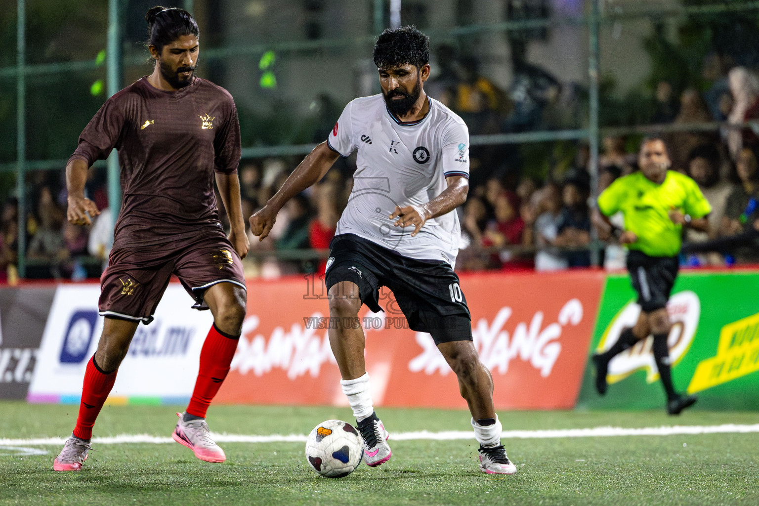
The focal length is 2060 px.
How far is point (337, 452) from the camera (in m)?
10.102
